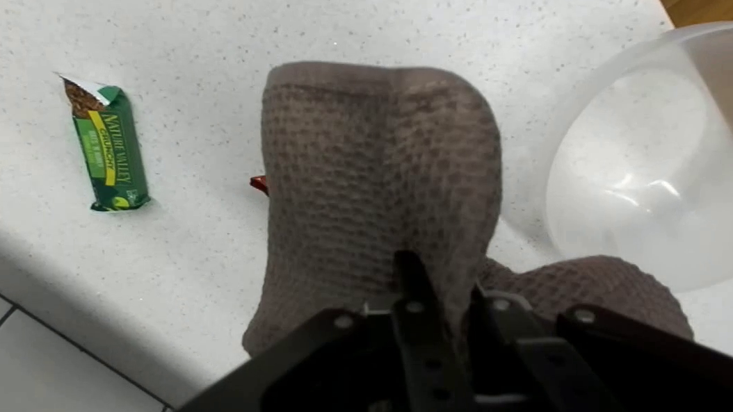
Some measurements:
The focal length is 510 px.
What's the green snack bar wrapper at <101, 106>'s width?
It measures about 44 mm.
